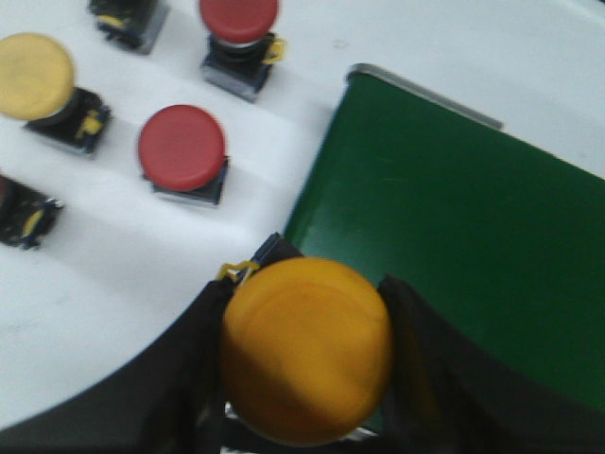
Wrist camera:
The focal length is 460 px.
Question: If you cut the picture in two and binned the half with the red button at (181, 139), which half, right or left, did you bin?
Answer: Left

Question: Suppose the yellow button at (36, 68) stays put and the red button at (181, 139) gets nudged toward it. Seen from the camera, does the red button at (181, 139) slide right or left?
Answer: Left

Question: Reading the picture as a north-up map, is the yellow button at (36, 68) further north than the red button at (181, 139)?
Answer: Yes

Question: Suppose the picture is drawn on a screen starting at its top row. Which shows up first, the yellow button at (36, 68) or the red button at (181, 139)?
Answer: The yellow button

